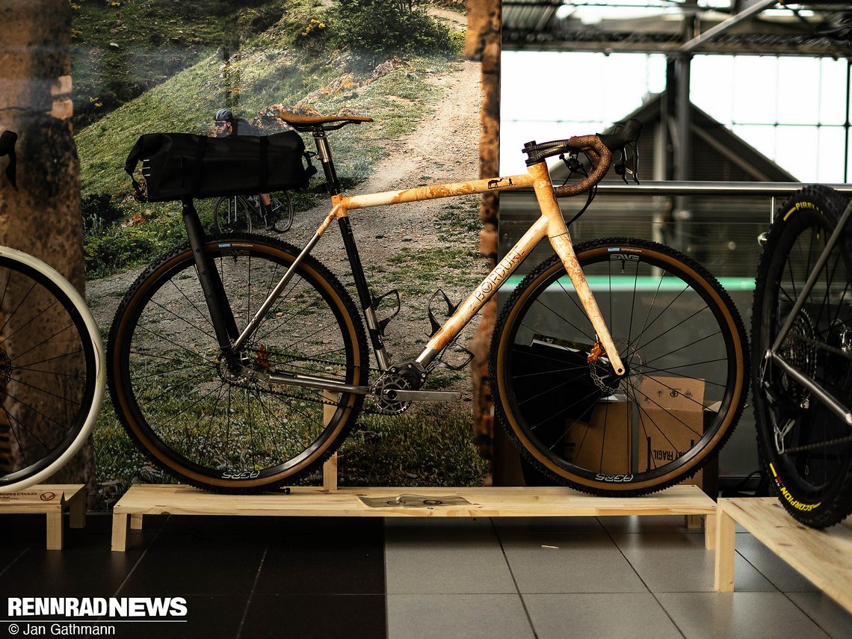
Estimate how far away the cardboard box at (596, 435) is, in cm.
268.4
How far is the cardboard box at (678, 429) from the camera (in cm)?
273.2
